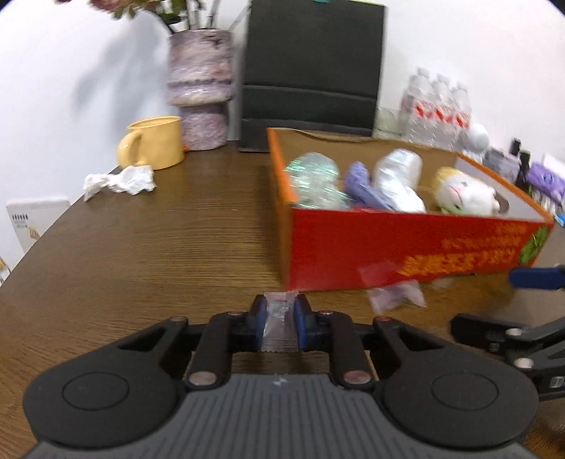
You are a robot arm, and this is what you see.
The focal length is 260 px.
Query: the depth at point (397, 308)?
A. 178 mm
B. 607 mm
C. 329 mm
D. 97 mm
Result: A
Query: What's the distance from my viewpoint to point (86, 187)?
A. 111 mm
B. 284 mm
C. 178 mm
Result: B
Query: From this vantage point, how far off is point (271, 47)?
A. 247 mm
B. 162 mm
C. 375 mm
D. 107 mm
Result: C
